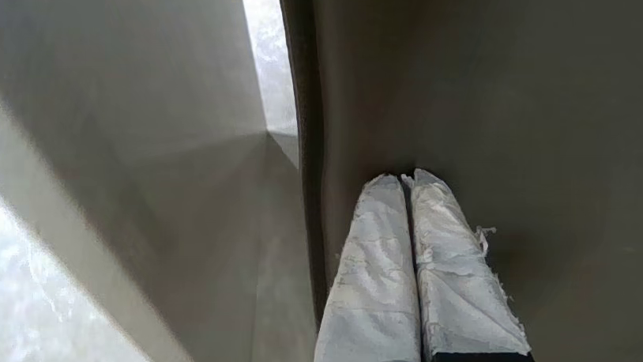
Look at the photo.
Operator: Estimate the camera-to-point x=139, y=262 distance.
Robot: 40.7 cm
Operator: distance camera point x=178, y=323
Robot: 48.9 cm
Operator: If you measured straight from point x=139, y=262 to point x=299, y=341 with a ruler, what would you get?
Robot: 49.7 cm
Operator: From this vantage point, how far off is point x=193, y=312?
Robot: 53.9 cm
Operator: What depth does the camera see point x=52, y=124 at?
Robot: 29.9 cm
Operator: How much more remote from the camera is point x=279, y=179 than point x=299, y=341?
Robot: 22.0 cm
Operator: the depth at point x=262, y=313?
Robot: 88.1 cm
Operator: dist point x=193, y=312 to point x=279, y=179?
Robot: 54.9 cm
